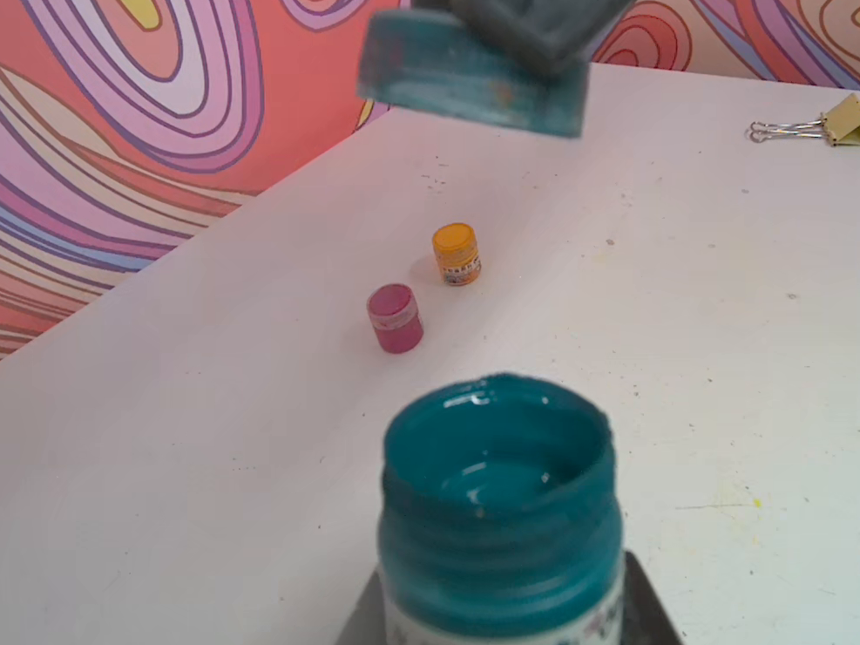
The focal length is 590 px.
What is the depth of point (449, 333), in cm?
41.9
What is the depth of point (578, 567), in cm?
6.8
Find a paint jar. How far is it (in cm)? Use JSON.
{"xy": [520, 449], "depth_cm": 8.9}
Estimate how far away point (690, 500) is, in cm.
29.8
